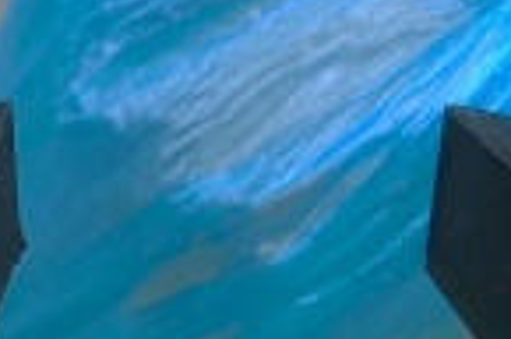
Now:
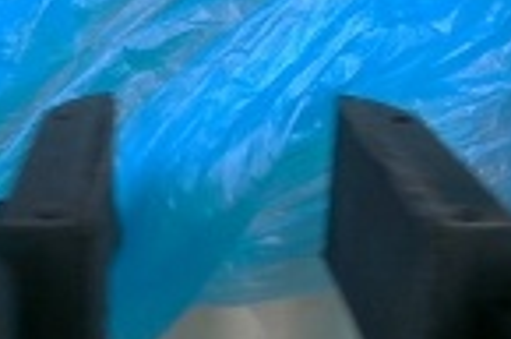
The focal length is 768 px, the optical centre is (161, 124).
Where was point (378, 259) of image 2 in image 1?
on the gripper
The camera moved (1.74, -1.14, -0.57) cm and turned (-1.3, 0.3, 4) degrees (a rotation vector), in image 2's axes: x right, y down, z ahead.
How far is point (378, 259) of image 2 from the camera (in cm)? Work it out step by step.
Match in image 1: it moves with the camera, so can't triangulate
Depth ≈ 8.5 cm
